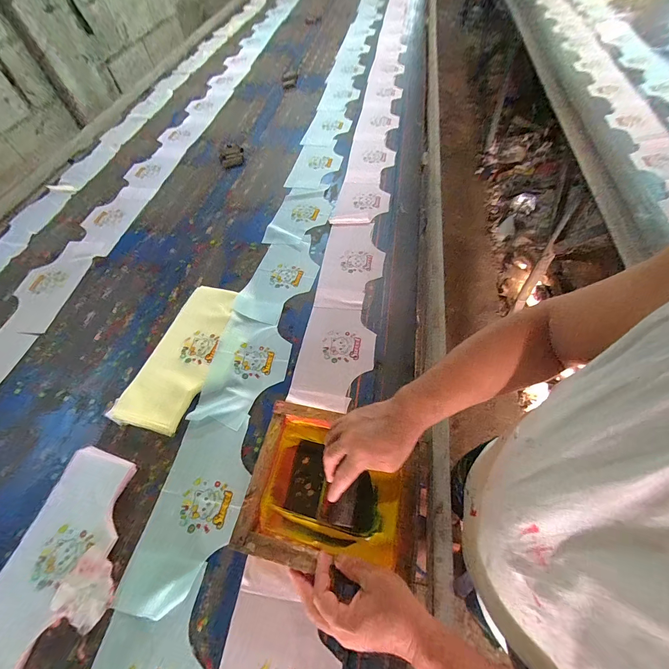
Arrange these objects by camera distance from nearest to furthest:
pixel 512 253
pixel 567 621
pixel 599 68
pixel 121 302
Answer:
pixel 567 621, pixel 121 302, pixel 599 68, pixel 512 253

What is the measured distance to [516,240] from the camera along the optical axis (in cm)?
211.1

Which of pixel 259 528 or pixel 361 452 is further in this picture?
pixel 259 528

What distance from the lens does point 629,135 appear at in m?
1.109

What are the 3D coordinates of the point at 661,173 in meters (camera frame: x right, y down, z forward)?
(1.049, -0.516, 1.013)

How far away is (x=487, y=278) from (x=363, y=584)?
2074 millimetres

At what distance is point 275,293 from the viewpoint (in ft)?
2.544

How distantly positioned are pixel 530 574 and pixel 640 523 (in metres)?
0.128

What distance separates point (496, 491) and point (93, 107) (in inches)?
107.94

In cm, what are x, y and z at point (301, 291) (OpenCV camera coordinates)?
(-8.2, -10.5, 76.9)

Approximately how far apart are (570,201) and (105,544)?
177.4 cm

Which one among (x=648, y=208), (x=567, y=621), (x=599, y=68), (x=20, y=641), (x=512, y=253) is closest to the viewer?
(x=567, y=621)

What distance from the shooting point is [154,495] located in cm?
53.7

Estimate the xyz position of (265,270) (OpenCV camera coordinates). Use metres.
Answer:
(-0.178, -0.164, 0.810)

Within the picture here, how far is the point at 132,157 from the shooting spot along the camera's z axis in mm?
1205

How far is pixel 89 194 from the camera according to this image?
1.077 m

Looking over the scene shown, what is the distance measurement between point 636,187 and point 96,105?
2731mm

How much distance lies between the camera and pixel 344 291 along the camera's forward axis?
76.3 centimetres

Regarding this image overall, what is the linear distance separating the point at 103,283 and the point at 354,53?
1.830 metres

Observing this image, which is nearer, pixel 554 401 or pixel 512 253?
pixel 554 401

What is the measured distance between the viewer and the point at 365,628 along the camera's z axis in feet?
1.170

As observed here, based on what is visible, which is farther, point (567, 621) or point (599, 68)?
point (599, 68)

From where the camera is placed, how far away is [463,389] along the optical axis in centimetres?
43.4
